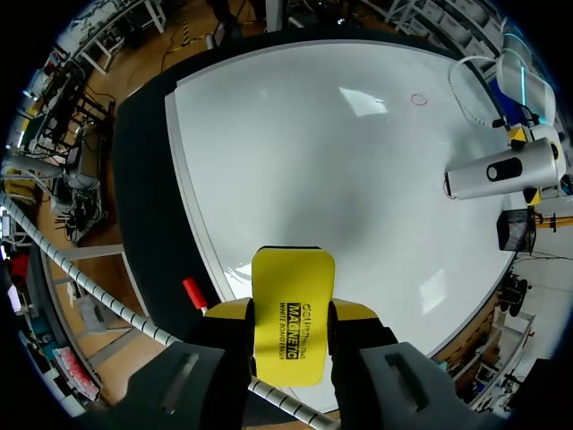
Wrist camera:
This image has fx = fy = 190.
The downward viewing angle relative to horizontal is 86 deg.
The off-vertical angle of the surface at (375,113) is 90 deg.
